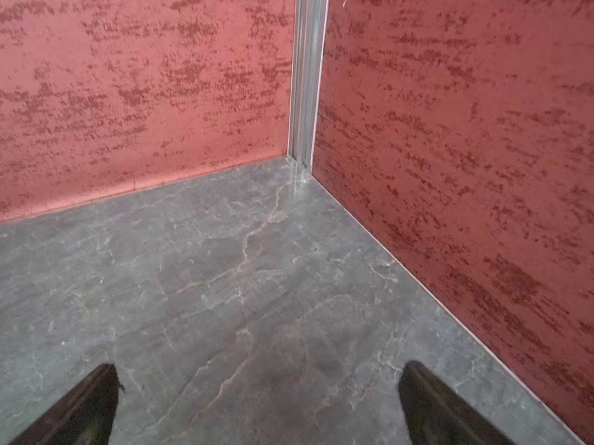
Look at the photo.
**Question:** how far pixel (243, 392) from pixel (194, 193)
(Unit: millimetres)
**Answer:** 254 millimetres.

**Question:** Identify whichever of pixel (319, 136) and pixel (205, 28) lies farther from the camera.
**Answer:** Pixel (319, 136).

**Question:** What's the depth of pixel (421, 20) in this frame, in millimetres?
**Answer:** 287 millimetres.

